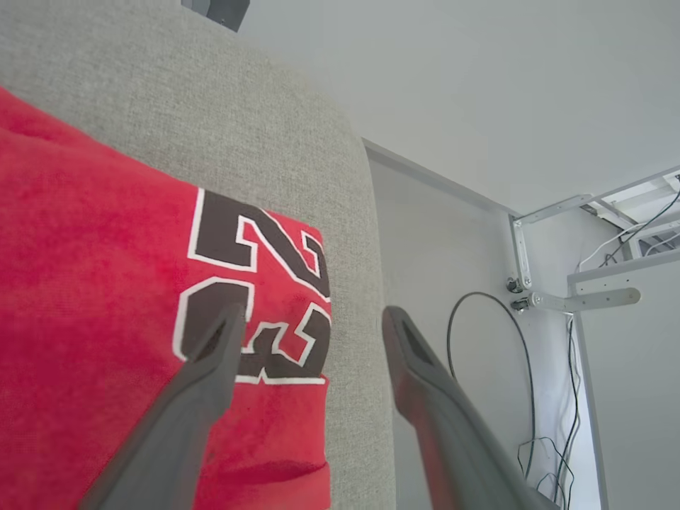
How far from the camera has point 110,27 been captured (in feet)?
0.651

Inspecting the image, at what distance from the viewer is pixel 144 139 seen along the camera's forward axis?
0.610ft

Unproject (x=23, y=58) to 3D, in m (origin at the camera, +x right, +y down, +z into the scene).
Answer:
(-0.165, -0.104, 0.162)

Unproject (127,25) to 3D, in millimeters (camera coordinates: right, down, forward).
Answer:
(-134, -146, 205)

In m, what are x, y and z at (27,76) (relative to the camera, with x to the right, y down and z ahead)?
(-0.161, -0.092, 0.160)

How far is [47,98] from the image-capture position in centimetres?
16.3

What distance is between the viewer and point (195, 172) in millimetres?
198

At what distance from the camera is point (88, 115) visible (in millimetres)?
173

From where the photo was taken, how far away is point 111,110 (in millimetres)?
181

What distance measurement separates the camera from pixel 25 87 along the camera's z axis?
0.158m

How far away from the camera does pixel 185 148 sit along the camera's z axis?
195 millimetres

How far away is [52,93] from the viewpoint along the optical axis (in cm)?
16.5
